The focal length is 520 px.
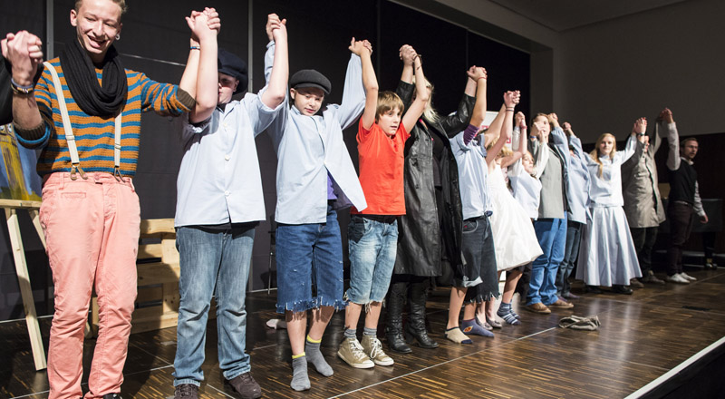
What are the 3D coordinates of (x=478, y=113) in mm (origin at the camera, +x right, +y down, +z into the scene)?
(682, -501, 3033)

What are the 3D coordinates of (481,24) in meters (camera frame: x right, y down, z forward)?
(1.93, -2.83, 8.39)

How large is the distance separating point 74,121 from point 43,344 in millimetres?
2065

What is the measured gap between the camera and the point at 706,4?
837 centimetres

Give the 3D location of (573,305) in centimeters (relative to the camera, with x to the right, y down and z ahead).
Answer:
(177, 89, 435)

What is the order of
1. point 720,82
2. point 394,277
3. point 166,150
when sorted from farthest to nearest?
point 720,82, point 166,150, point 394,277

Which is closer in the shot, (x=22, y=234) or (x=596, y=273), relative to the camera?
(x=22, y=234)

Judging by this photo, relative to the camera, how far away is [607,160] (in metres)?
5.15

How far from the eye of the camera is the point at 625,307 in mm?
4336

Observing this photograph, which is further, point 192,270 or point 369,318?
point 369,318

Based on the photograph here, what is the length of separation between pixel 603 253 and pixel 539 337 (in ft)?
7.66

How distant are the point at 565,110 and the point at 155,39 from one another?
26.0 feet

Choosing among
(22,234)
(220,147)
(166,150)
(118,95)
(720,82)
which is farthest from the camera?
(720,82)

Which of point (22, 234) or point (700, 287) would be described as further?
point (700, 287)

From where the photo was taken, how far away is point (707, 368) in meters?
2.75

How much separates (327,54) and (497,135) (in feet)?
10.2

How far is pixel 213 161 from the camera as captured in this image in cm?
200

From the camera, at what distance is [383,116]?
105 inches

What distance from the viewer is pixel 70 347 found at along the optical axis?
5.31 ft

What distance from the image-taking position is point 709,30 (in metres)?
8.34

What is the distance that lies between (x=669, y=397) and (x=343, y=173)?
1765mm

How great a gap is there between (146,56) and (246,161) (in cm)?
310

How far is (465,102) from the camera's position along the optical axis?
3.04 meters
